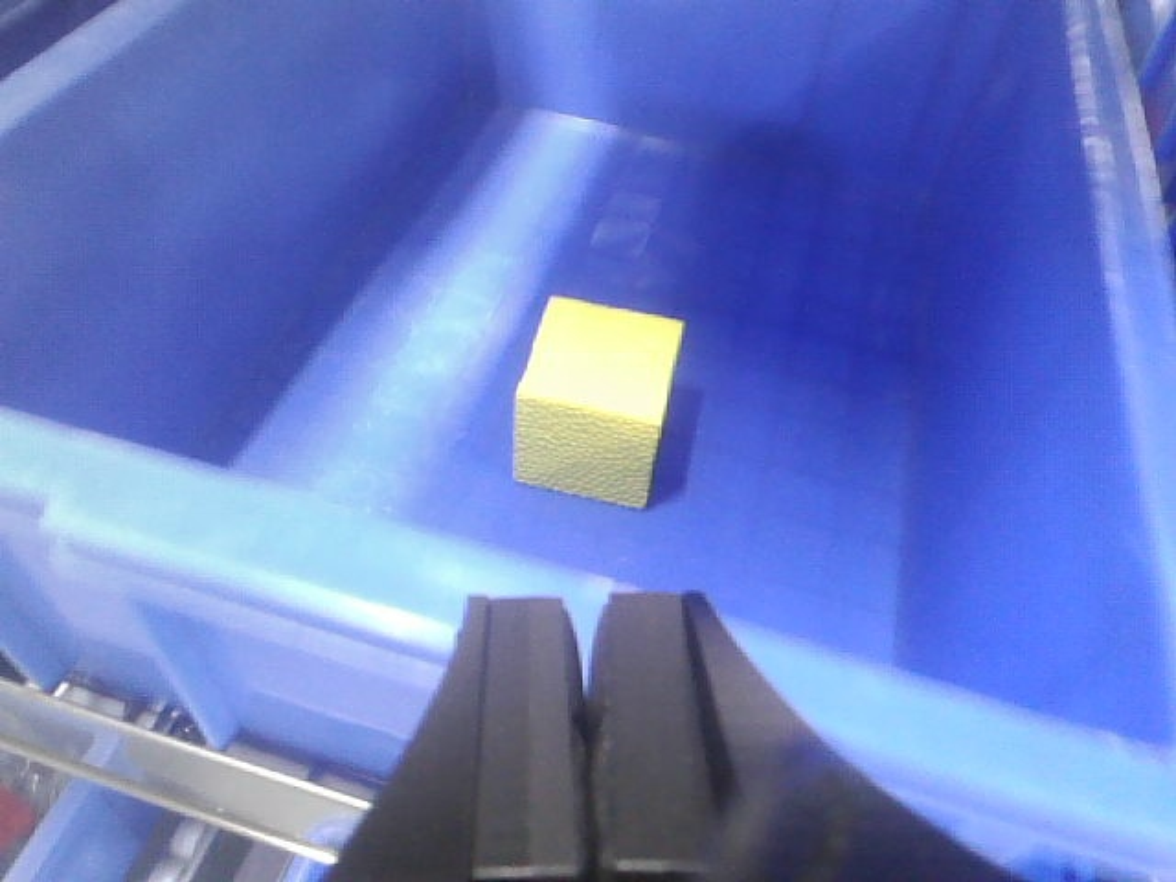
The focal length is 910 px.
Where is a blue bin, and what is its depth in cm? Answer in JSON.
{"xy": [296, 221], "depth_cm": 42.3}
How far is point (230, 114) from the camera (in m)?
0.36
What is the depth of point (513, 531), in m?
0.39
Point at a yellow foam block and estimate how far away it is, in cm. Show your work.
Position in the image: (594, 386)
Edges: (572, 492), (610, 307)
Apparent span = √((610 − 572)² + (492 − 307)²) = 189 px
Real span ≈ 8.0 cm
Distance from the camera = focal length × real span ÷ apparent span = 910 × 8.0 ÷ 189 = 38.5 cm
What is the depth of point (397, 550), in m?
0.18
